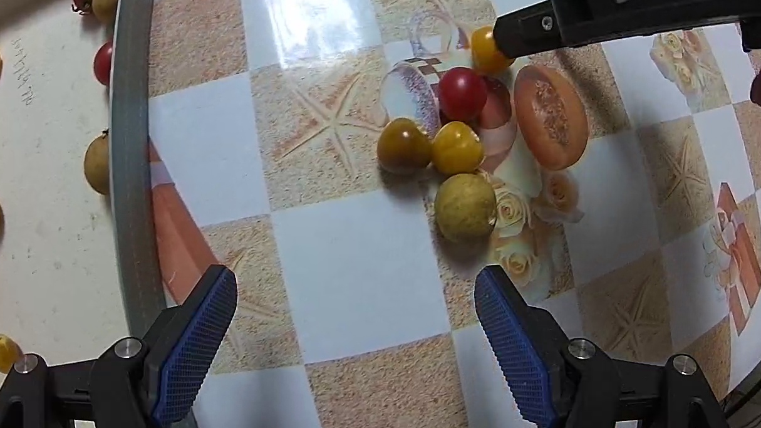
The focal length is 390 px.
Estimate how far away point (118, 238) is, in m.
0.12
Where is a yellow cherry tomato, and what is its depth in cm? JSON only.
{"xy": [457, 150], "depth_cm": 14.7}
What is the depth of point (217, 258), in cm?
15.5
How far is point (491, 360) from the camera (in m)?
0.15
